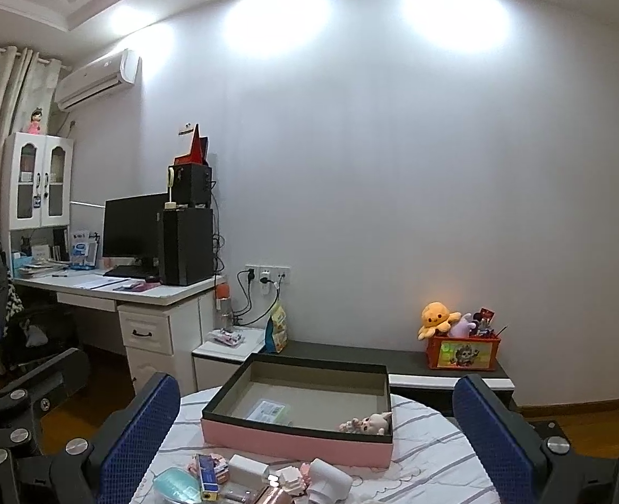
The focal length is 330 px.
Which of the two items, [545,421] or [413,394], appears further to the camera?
[545,421]

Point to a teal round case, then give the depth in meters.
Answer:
[180,488], 0.279 meters

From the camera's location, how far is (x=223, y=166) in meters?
1.698

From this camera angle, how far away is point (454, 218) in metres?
1.456

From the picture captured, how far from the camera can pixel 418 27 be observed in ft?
4.638

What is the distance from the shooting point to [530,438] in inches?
2.51

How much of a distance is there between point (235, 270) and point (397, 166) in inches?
38.77

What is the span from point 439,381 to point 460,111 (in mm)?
1276

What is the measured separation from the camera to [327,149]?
1.570 metres

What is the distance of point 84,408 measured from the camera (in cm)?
138.8

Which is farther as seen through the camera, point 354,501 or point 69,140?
point 69,140

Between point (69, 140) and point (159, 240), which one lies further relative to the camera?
point (69, 140)

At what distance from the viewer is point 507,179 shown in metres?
1.379

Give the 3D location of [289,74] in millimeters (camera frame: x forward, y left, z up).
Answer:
(1587, 109, 965)

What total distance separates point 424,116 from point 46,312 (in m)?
2.312

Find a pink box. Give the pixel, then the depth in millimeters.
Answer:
[299, 438], 387 millimeters

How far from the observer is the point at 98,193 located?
6.377ft

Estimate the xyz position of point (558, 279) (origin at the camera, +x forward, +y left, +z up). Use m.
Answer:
(1.338, -1.294, -0.107)

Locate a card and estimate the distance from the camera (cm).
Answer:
(269, 409), 46.8 cm

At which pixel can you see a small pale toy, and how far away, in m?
(371, 423), 0.402 m

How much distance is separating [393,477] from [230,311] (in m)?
1.405
